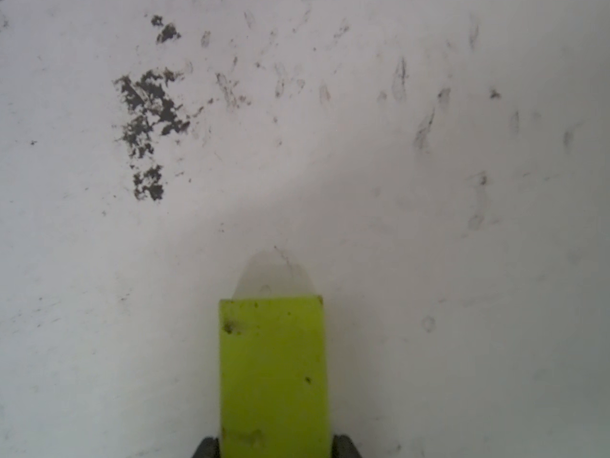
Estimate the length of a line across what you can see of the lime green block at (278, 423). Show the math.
Physical size ~ 2.8 cm
Opposite edges: (221, 426), (328, 422)
Size in pixels = sqrt((328 - 221)**2 + (426 - 422)**2) = 107 px
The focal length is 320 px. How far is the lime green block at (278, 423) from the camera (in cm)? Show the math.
Distance from the camera = focal length * physical size / size in pixels = 320 * 2.8 / 107 = 8.4 cm
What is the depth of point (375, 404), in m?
0.098
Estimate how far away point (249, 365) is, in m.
0.088
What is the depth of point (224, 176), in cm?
11.2
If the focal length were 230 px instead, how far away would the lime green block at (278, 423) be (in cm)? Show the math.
Distance from the camera = focal length * physical size / size in pixels = 230 * 2.8 / 107 = 6.0 cm
